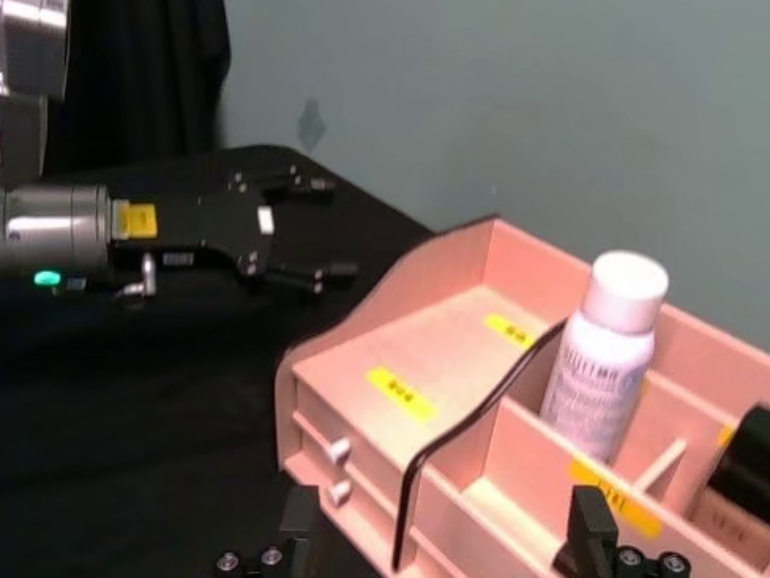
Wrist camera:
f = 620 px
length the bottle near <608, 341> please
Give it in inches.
4.0 inches end to end.

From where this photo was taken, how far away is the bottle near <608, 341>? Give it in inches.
I'd estimate 11.5 inches.

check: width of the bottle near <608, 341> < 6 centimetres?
Yes.

